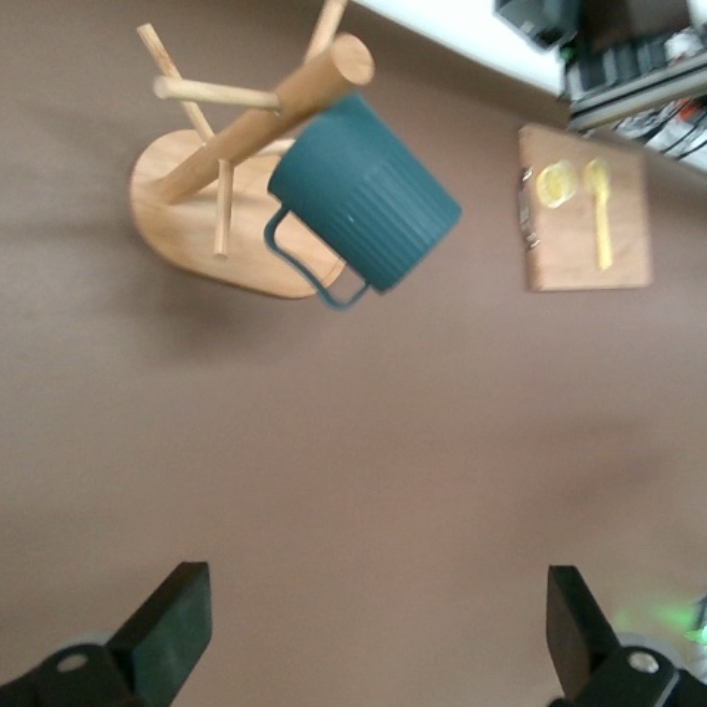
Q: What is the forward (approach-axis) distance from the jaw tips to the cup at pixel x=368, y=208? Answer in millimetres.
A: 178
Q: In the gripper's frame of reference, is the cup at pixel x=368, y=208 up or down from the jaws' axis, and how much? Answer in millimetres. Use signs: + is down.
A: -135
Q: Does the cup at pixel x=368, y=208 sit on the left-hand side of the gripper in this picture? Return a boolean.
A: True
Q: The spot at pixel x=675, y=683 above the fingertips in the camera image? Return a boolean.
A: False
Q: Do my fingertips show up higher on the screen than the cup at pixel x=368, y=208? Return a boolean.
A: False
